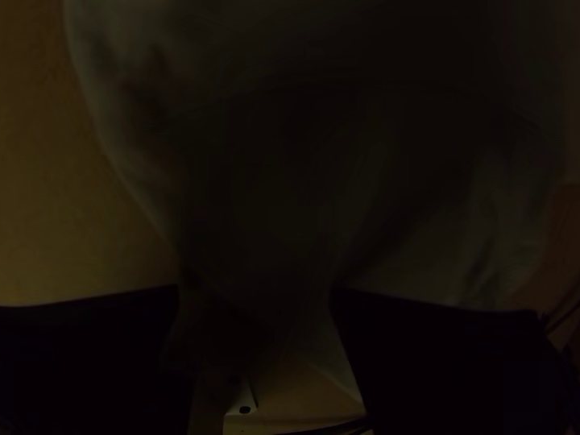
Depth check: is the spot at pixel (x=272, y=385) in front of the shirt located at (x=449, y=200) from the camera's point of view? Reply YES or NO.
NO
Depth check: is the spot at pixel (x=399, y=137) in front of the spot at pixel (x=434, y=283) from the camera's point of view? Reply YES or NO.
YES
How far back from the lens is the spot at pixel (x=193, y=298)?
about 11.5 centimeters
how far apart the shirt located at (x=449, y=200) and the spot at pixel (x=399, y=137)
about 4.0 centimeters
